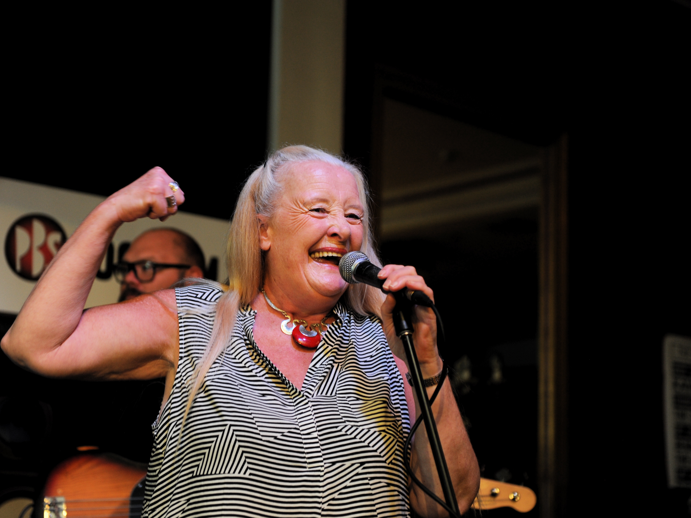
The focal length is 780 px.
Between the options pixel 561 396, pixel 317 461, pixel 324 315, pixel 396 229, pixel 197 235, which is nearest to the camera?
pixel 317 461

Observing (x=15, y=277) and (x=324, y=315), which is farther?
(x=15, y=277)

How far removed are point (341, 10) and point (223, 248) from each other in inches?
46.8

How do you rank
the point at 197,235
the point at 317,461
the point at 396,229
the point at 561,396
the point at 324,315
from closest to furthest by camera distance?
1. the point at 317,461
2. the point at 324,315
3. the point at 197,235
4. the point at 561,396
5. the point at 396,229

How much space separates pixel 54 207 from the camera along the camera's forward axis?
238 centimetres

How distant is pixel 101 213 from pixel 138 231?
107 centimetres

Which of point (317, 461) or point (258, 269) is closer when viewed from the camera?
point (317, 461)

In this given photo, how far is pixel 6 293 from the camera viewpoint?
2.27m

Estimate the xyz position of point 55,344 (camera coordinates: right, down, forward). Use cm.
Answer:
(-54, 16, 145)

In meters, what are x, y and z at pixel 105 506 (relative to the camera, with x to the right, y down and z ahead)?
(-0.68, 0.71, 2.20)

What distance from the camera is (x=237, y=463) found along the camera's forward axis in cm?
149

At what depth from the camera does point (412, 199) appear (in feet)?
24.5

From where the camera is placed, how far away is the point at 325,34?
317 centimetres

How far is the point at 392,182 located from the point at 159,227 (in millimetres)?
4762

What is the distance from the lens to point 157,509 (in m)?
1.54

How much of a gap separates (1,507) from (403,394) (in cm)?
124

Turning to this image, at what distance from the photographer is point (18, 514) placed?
7.25 ft

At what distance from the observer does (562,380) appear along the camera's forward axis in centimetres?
380

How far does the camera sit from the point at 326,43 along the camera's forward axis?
125 inches

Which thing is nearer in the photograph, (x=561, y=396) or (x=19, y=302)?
(x=19, y=302)

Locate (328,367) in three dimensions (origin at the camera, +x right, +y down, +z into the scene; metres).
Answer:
(-0.04, 0.24, 1.71)

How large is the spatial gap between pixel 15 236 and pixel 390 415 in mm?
1305

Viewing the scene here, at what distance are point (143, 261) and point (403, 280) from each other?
1.35m
